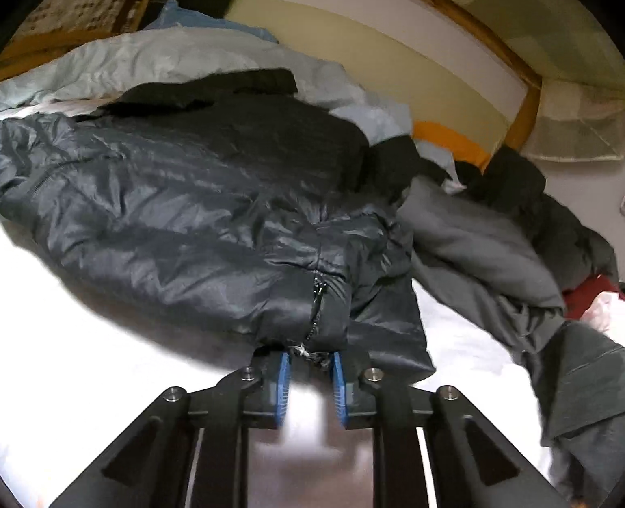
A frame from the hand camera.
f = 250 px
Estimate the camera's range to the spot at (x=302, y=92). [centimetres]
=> 63.1 cm
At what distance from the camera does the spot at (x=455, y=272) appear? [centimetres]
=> 25.4 cm
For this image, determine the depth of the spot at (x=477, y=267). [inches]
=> 9.3 in
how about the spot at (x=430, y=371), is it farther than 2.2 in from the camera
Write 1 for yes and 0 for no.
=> 1
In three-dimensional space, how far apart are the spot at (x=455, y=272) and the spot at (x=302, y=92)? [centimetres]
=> 65.4 cm
